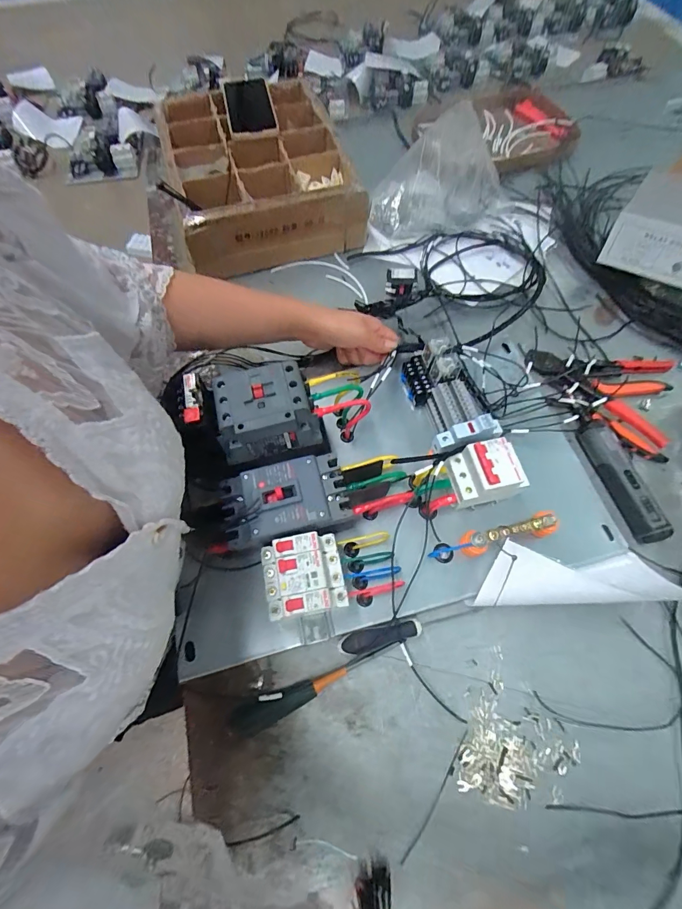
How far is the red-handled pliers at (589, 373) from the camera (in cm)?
54.5
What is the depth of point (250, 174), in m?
0.596
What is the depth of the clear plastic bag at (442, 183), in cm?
64.5
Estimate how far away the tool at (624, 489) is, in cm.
46.8
